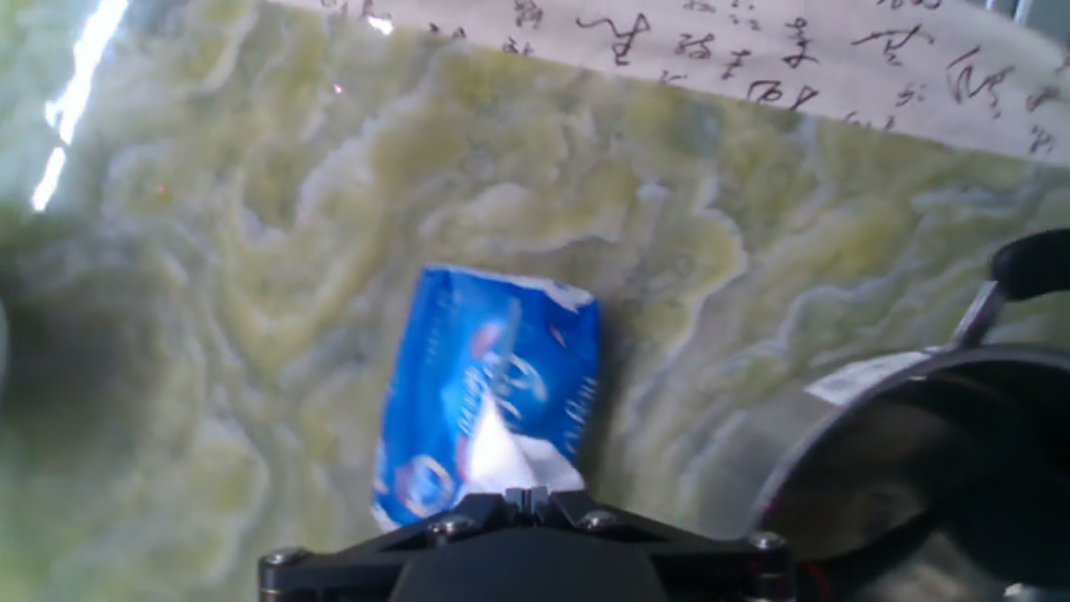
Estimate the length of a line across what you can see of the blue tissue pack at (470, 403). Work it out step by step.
Physical size ≈ 10.8 cm
Opposite edges: (388, 391), (586, 421)
Size in pixels = √((586 − 388)² + (421 − 391)²) = 200 px
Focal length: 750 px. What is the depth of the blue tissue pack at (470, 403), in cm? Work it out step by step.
Depth = focal length × physical size ÷ size in pixels = 750 × 10.8 ÷ 200 = 40.5 cm
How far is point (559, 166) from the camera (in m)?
0.43
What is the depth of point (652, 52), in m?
0.43
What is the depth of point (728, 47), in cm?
42.2
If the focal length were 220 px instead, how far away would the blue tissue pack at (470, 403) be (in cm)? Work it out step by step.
Depth = focal length × physical size ÷ size in pixels = 220 × 10.8 ÷ 200 = 11.9 cm
